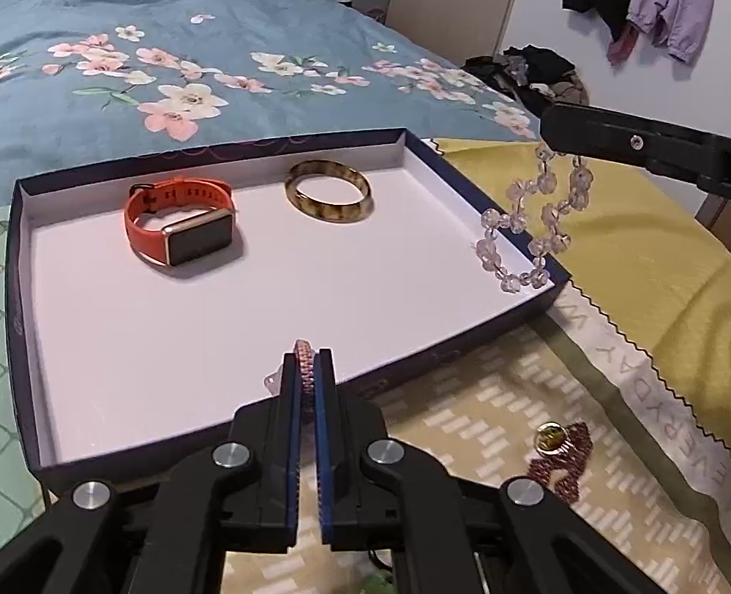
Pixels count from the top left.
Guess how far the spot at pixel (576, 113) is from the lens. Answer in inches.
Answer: 6.0 inches
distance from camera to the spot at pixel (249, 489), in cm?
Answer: 7.6 centimetres
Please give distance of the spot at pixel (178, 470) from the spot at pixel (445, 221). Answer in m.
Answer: 0.289 metres
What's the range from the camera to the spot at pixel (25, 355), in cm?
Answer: 14.9 centimetres
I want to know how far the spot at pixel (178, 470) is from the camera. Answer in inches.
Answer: 2.9 inches
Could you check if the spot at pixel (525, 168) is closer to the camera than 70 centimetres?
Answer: Yes
